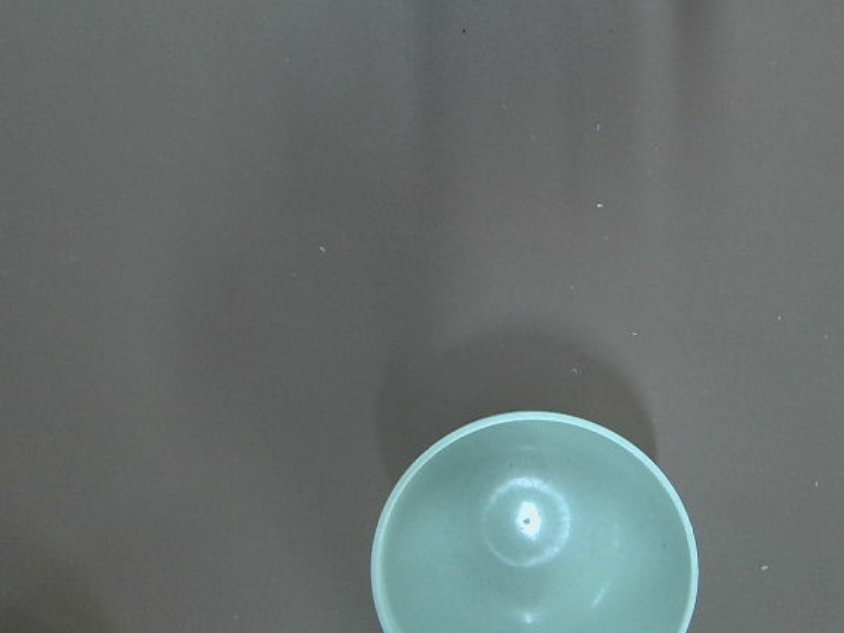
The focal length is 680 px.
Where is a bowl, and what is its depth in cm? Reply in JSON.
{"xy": [533, 529], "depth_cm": 33.4}
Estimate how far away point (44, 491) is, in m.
0.341
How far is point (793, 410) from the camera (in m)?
0.331
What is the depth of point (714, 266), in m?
0.327
